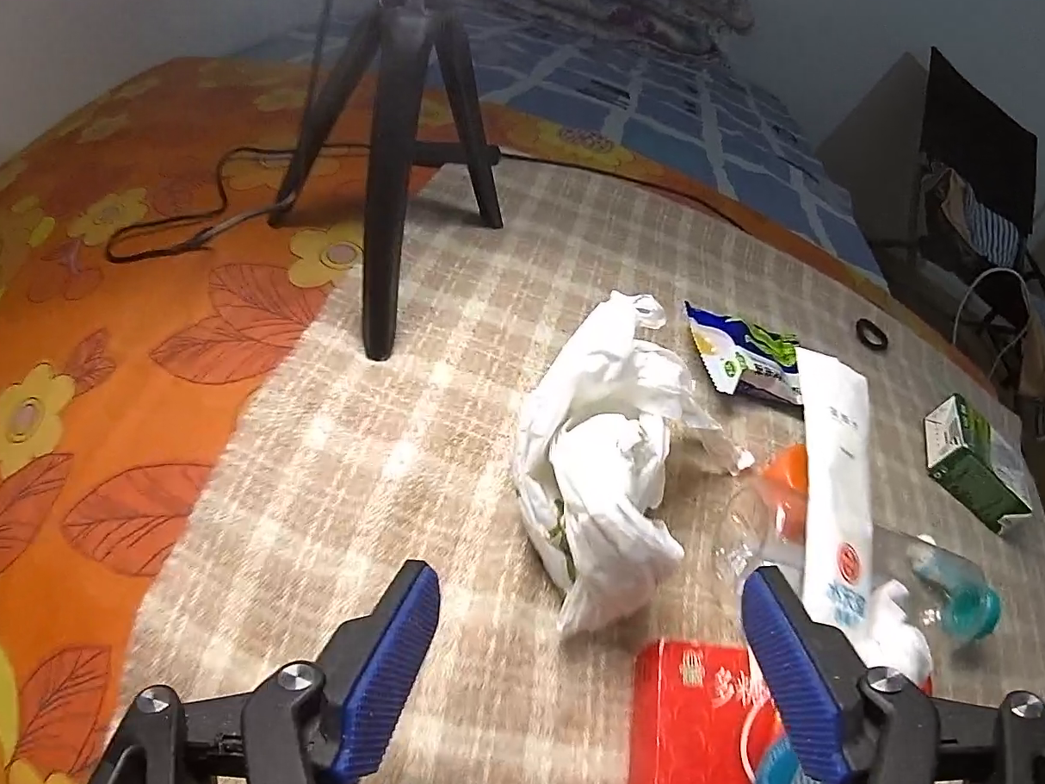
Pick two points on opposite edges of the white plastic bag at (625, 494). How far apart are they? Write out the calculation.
Physical size ≈ 8.4 cm
Edge pixels: (549, 368), (673, 572)
Apparent size = sqrt((673 - 549)^2 + (572 - 368)^2) = 239 px
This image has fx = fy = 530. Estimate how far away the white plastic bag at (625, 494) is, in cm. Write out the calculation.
Distance from the camera = focal length * physical size / apparent size = 530 * 8.4 / 239 = 18.6 cm
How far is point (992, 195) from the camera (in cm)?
112.4
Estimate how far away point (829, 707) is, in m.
0.069
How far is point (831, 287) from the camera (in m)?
0.429
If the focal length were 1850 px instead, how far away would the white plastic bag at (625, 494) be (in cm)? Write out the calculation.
Distance from the camera = focal length * physical size / apparent size = 1850 * 8.4 / 239 = 65.0 cm
